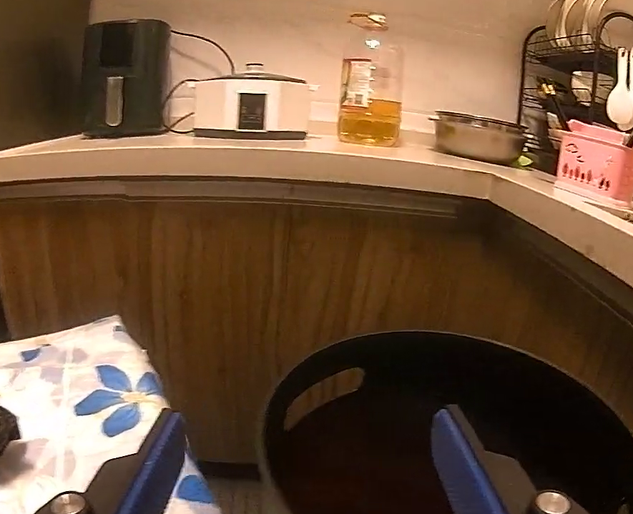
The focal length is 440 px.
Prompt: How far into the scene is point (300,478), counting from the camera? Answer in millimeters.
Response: 284 mm

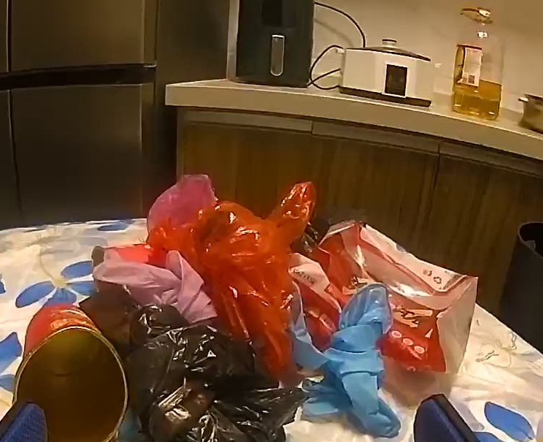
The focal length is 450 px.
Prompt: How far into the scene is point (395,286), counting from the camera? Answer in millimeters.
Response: 363 mm

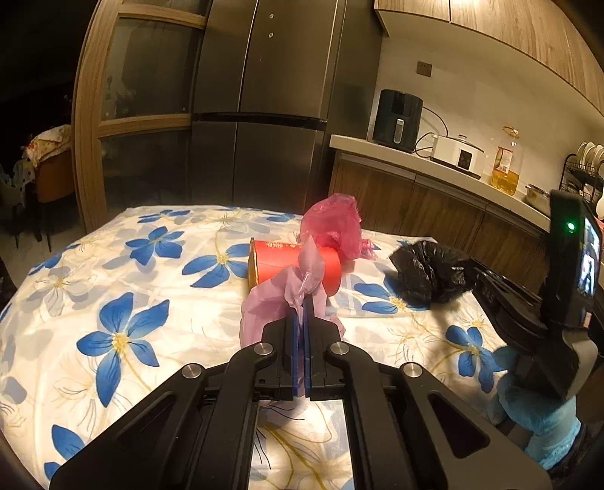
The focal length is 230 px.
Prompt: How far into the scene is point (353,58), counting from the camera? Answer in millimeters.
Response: 716 mm

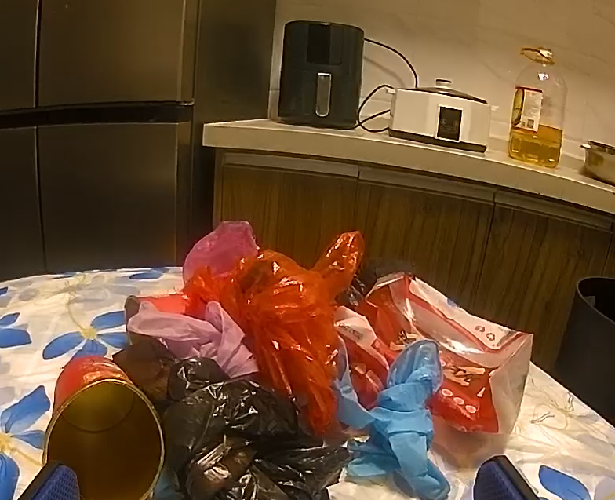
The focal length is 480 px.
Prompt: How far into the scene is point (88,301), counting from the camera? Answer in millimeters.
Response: 469 mm

